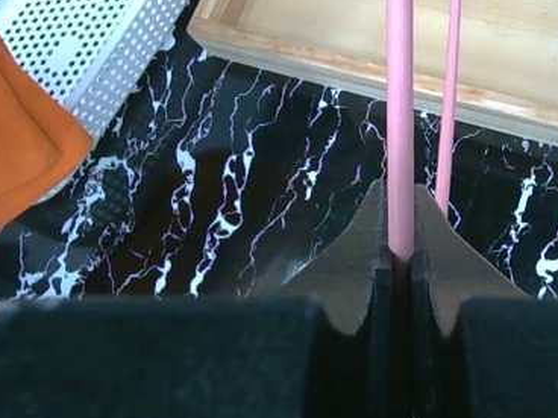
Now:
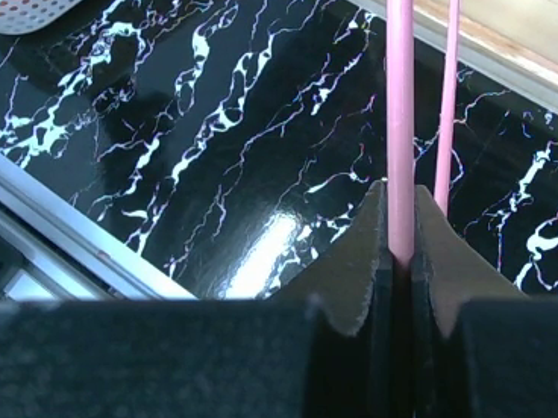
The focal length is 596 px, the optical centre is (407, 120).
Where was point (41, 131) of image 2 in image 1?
[56, 280]
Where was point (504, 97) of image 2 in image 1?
[480, 136]
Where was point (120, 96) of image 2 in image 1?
[123, 228]
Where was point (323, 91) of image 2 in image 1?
[311, 174]
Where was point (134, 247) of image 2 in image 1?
hidden
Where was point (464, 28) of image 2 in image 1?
[425, 85]
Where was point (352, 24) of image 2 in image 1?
[322, 104]
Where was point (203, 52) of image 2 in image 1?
[190, 165]
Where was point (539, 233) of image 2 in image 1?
[544, 257]
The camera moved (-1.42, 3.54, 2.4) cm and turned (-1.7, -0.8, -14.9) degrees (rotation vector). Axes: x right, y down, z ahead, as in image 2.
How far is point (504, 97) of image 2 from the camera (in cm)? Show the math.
Same point in image 1: (480, 136)
Lens distortion: small
With the camera's turn undone = (480, 136) rotated by (1.7, 0.8, 14.9) degrees = (484, 138)
Parallax in y = 138 − 97 = 41 px
Pixels from centre = 138 − 120 = 18 px
Depth = (focal length × move down − pixels from centre × move ahead) ÷ parallax = (596 × 3.54 − 18 × 2.4) ÷ 41 = (2109.84 − 43.2) ÷ 41 = 2066.64 ÷ 41 = 50.4 cm
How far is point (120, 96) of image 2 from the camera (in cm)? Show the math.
Same point in image 1: (123, 228)
Lens distortion: small
With the camera's turn undone = (123, 228) rotated by (1.7, 0.8, 14.9) degrees = (118, 135)
Parallax in y = 135 − 96 = 39 px
Pixels from centre = 135 − 120 = 15 px
Depth = (focal length × move down − pixels from centre × move ahead) ÷ parallax = (596 × 3.54 − 15 × 2.4) ÷ 39 = (2109.84 − 36) ÷ 39 = 2073.84 ÷ 39 = 53.2 cm
